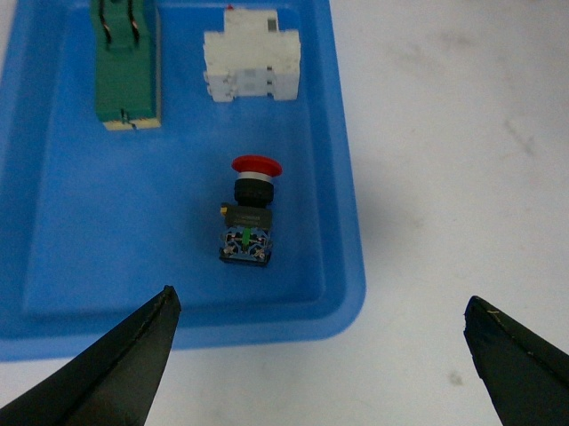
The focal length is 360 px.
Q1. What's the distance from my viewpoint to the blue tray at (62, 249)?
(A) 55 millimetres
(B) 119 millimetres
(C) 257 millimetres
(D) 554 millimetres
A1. C

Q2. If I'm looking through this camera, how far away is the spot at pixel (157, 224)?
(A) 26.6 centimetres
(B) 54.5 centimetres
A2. A

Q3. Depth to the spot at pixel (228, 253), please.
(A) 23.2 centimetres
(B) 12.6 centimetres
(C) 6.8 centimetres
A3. A

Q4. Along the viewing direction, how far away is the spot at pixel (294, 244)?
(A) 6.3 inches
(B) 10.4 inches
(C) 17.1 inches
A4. B

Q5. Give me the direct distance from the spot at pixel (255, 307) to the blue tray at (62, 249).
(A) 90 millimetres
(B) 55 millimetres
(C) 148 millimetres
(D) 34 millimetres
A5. C

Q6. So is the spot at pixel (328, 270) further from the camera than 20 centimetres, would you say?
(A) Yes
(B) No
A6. A

